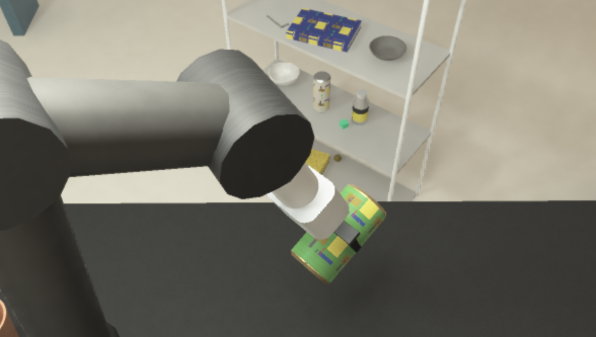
1. Please report the distance between the lens and the point at (294, 92).
A: 194.7 cm
B: 336.2 cm
C: 112.8 cm
D: 65.3 cm
A
2. Note to self: check how much farther the point at (87, 213) is from the camera than the point at (74, 162).
A: 59.7 cm
B: 269.4 cm
C: 126.8 cm
D: 28.1 cm
A
3. depth from camera for the point at (110, 141)
A: 40.9 cm
B: 26.5 cm
A
4. Can you tell me whether the point at (255, 113) or the point at (17, 161) is closer to the camera?
A: the point at (17, 161)
B: the point at (255, 113)
A
